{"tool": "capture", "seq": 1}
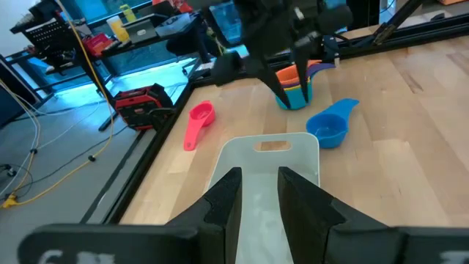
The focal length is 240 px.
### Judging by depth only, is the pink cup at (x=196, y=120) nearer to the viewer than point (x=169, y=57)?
Yes

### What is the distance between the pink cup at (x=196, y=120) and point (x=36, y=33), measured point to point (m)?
2.27

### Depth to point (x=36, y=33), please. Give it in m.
1.97

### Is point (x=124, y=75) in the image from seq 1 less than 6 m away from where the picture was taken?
Yes

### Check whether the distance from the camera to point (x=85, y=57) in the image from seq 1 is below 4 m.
Yes

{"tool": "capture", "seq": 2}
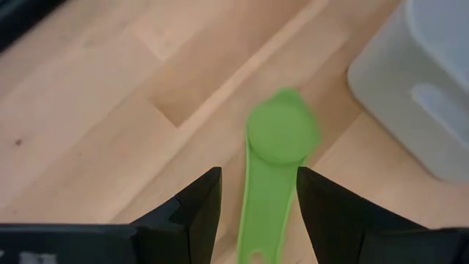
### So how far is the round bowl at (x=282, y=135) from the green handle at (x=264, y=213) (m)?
0.05

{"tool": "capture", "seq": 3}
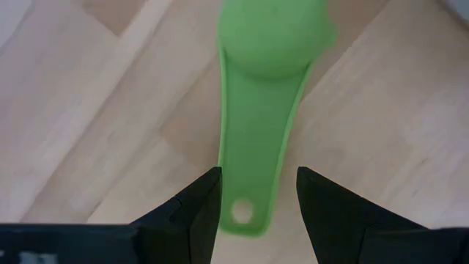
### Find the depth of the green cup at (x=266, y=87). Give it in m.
0.11

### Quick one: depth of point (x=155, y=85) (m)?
0.11

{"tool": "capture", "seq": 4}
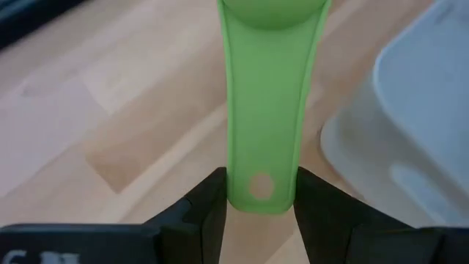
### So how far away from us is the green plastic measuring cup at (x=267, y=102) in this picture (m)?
0.09

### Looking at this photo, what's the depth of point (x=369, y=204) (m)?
0.15

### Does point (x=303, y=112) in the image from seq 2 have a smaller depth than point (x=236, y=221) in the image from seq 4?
No

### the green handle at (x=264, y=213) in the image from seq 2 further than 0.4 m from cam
No

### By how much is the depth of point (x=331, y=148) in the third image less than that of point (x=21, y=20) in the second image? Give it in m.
0.06

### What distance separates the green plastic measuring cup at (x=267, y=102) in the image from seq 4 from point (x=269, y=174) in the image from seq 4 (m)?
0.03

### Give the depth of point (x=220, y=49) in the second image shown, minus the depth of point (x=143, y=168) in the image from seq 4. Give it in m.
0.04

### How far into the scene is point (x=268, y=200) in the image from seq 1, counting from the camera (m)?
0.37

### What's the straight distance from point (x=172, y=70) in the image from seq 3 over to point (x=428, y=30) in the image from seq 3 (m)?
0.12

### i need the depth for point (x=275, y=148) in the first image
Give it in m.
0.39

